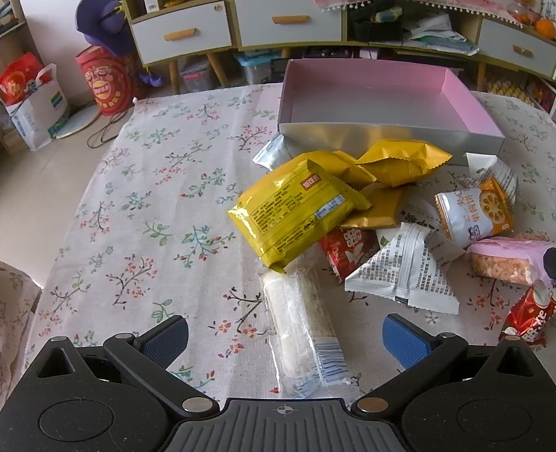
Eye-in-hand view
The direct distance between the empty pink-lined box located at (370, 129) and the red packet located at (536, 313) works out to 218mm.
The red packet located at (536, 313) lies at roughly 144mm from the camera.
Taking depth into account, the pink rice-bar packet located at (506, 259) and the orange-white biscuit packet located at (476, 213) are 53mm apart.
Taking depth into account, the surface at (209, 357) and the red tin located at (105, 81) are 1320mm apart.
Of the surface at (267, 215) and the empty pink-lined box located at (370, 129), the more distant from the viewpoint is the empty pink-lined box located at (370, 129).
